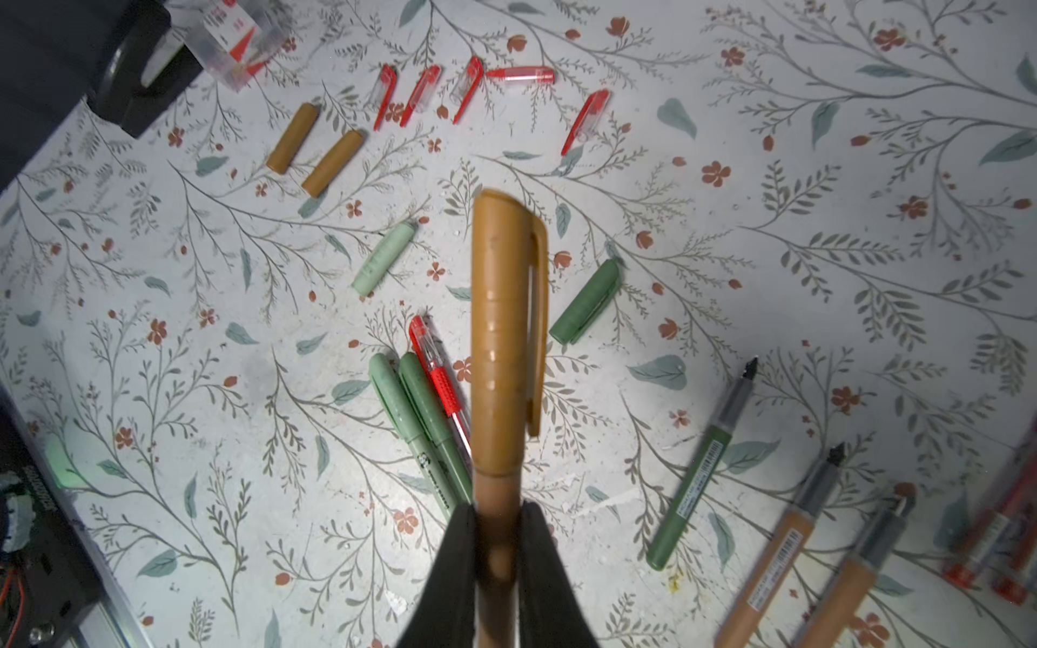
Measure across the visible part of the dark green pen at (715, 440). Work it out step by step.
Actual size ≈ 12.2 cm
Opposite edges: (652, 567), (756, 358)
Size in pixels = √((756 − 652)² + (567 − 358)²) = 233 px
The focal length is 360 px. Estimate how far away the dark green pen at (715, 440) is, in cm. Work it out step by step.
Distance = focal length × actual size / size in pixels = 360 × 12.2 / 233 = 18.8 cm
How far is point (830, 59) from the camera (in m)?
0.234
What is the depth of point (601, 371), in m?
0.226
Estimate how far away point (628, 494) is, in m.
0.211
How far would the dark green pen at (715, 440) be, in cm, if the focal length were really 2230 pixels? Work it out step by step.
Distance = focal length × actual size / size in pixels = 2230 × 12.2 / 233 = 116.8 cm
